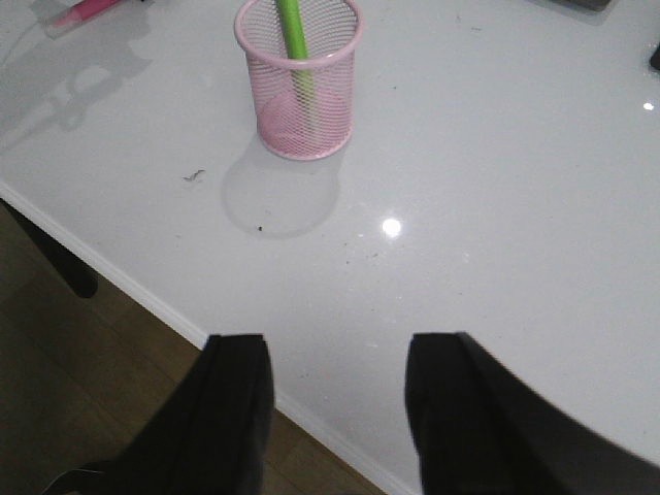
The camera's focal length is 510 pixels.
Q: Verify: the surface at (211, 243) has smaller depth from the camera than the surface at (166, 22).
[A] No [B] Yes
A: B
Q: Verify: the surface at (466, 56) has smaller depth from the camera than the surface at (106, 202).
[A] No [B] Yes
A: A
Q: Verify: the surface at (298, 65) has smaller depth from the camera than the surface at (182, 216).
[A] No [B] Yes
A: B
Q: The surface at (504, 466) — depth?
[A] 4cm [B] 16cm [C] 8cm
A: C
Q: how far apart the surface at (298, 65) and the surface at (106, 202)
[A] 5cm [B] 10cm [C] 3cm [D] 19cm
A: D
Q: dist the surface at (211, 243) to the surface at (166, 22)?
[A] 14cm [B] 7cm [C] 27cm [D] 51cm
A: C
